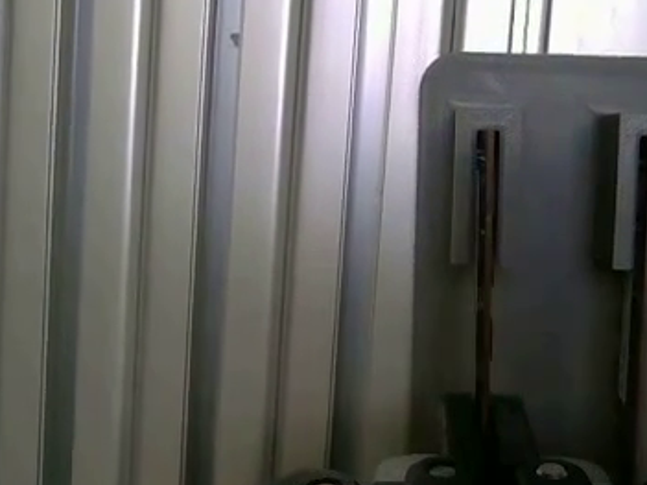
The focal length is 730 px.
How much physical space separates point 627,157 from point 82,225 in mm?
140

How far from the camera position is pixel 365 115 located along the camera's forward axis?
7.32 inches

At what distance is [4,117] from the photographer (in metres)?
0.20

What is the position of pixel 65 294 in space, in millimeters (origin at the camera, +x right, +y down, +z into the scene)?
(-68, 13, 207)

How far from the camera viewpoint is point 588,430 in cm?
17.7

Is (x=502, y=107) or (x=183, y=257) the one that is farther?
(x=183, y=257)

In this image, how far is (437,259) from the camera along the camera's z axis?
0.599 feet

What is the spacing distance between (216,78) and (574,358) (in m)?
0.12

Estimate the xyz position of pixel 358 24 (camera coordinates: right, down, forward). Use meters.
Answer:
(0.009, -0.056, 0.184)

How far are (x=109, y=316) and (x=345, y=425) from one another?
69 mm

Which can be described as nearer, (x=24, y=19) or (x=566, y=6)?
(x=566, y=6)

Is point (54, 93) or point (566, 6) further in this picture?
point (54, 93)

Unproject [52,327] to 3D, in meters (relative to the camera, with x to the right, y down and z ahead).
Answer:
(-0.072, 0.022, 0.209)

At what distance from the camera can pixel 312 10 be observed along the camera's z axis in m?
0.18

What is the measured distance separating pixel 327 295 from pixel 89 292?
64 mm

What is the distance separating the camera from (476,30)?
0.18m

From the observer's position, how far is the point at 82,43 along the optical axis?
19.7 cm

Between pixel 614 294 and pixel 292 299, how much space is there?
8.2cm

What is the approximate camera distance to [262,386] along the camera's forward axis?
0.20 m

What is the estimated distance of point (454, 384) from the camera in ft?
0.61

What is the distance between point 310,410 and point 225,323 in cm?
3.2
